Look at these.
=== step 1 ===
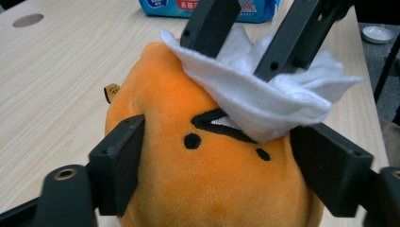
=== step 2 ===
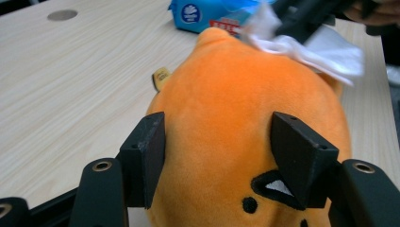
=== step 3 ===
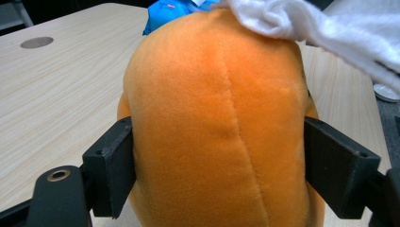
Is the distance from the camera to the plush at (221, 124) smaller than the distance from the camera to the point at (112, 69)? Yep.
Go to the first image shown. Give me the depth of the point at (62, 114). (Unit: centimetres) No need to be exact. Around 21 cm.
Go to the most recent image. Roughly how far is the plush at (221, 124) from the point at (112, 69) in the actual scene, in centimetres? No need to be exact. Around 27 cm.
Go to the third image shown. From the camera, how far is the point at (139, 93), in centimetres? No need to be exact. 7 cm, roughly.
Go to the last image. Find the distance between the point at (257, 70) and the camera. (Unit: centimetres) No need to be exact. It's roughly 7 cm from the lens.
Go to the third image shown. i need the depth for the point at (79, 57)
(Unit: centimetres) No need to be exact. Roughly 32 cm from the viewpoint.
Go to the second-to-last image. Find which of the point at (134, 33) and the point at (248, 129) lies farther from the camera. It would be the point at (134, 33).
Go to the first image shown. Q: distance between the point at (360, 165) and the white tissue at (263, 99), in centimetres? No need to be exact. Around 4 cm, point to point.
